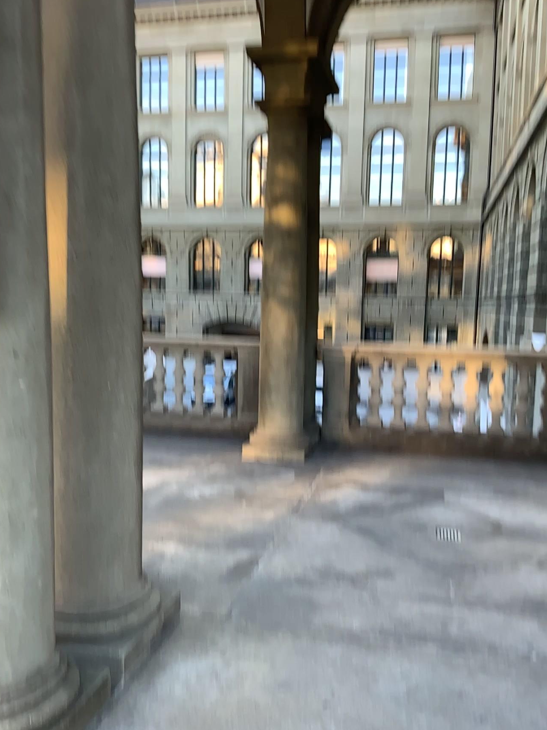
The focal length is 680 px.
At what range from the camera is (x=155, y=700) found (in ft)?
7.77

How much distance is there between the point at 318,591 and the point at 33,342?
1879mm

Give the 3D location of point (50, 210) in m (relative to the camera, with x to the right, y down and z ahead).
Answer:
(-0.77, -0.53, 2.34)

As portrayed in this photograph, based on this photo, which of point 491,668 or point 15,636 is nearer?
point 15,636

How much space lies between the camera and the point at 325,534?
390 cm

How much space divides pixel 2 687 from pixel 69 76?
2040mm

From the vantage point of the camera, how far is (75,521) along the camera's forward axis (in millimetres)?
2608

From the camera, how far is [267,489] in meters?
4.90

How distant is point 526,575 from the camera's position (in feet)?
10.7

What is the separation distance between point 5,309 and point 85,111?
0.95 m

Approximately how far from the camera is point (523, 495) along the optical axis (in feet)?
15.6

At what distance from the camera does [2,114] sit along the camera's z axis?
188cm

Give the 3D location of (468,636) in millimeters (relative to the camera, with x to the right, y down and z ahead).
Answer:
(798, 1109, 2778)

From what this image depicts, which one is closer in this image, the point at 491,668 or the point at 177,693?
the point at 177,693

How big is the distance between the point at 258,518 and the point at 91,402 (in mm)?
1867

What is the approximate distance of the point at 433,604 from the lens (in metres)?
3.03

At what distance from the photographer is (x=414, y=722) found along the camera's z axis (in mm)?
2226

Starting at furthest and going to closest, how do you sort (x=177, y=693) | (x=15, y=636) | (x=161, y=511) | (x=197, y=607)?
(x=161, y=511) > (x=197, y=607) > (x=177, y=693) > (x=15, y=636)

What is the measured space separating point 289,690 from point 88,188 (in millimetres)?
1954

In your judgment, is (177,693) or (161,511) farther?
(161,511)

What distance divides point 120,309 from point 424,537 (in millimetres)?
2210

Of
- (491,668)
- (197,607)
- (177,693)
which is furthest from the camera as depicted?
(197,607)

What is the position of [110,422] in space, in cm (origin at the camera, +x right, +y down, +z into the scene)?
(-63, 22, 264)
